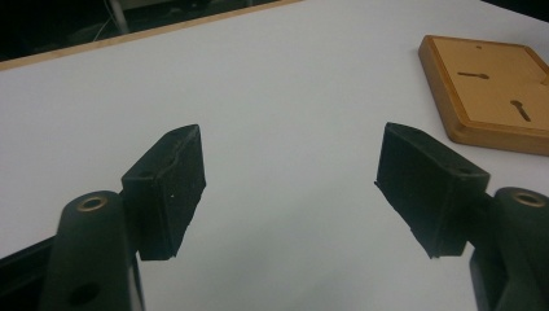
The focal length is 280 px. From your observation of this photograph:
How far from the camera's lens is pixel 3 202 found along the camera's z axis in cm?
19.5

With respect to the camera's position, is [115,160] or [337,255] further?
[115,160]

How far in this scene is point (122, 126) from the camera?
256mm

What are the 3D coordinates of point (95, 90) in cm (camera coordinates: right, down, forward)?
(-18.9, -6.9, 29.4)

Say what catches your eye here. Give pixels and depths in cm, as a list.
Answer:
- board [495, 83]: 29.1 cm

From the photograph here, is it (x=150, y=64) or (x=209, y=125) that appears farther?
(x=150, y=64)

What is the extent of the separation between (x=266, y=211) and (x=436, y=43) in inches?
12.62

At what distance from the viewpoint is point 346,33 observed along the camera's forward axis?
0.42 meters

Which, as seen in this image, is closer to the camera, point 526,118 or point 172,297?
point 172,297

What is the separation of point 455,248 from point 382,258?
10.6 cm

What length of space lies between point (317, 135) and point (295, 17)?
286mm

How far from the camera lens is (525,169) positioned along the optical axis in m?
0.24

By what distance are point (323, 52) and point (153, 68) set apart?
215 millimetres

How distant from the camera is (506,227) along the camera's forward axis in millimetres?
61

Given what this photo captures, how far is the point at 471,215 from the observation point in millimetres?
75

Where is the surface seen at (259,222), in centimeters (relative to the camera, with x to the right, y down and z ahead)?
(-1.0, 4.5, 19.2)

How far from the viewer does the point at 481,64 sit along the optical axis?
0.32 metres

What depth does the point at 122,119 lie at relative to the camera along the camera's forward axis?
262 millimetres
